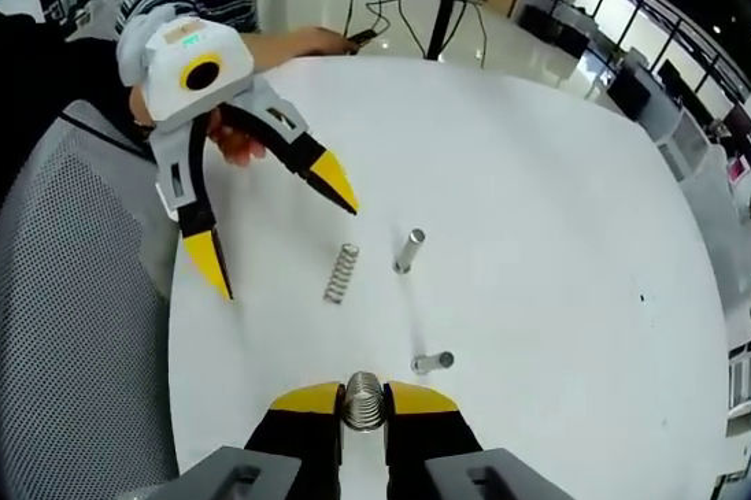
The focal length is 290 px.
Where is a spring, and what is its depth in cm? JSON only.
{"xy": [335, 291], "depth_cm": 24.5}
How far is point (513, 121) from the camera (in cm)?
37.7
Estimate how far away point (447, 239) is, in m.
0.27
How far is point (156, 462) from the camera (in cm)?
17.0
